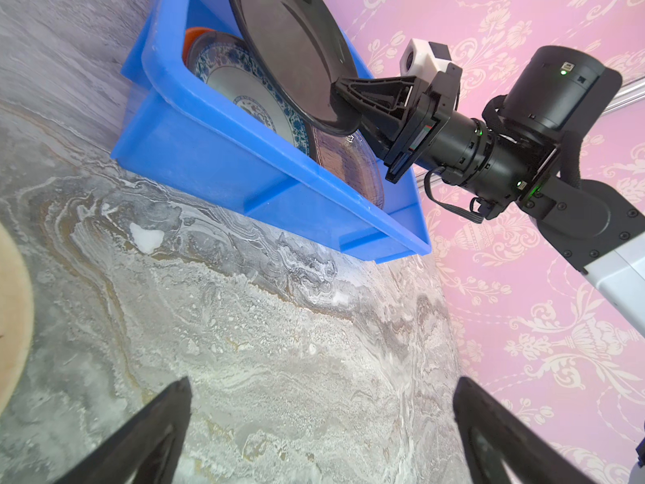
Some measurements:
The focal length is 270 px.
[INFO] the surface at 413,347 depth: 47.6 centimetres
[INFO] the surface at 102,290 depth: 15.5 centimetres
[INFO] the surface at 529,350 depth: 66.2 centimetres
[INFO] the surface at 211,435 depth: 17.9 centimetres
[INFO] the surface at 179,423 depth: 9.0 centimetres
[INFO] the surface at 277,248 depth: 27.7 centimetres
